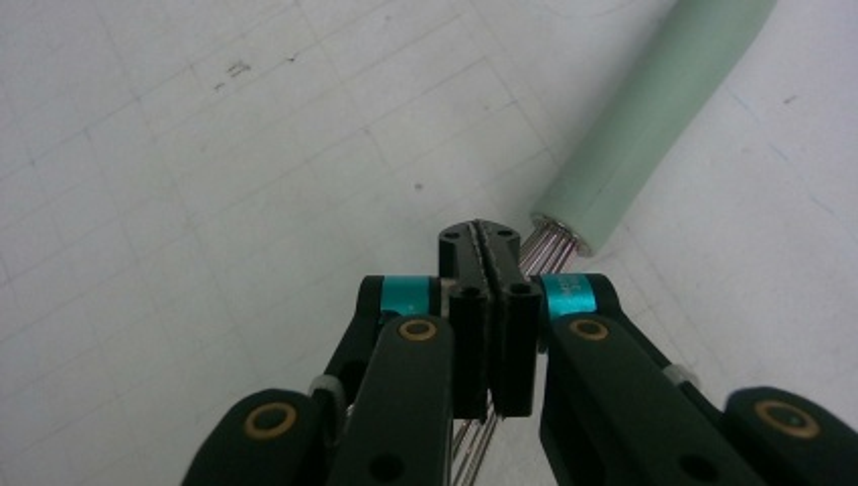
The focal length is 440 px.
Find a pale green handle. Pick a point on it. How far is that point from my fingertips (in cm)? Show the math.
Where the fingertips would meet: pixel (462, 276), depth ≈ 11.2 cm
Pale green handle: pixel (695, 49), depth ≈ 13.1 cm
Ahead = object depth - fingertip depth = 13.1 - 11.2 = 1.9 cm
Right of the fingertips ≈ 7.1 cm
Down from the fingertips ≈ -6.7 cm
Total distance = √(ahead² + right² + down²) = √(1.9² + 7.1² + (-6.7)²) = 9.9 cm
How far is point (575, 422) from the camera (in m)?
0.067
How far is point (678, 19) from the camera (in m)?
0.133
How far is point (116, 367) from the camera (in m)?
0.151
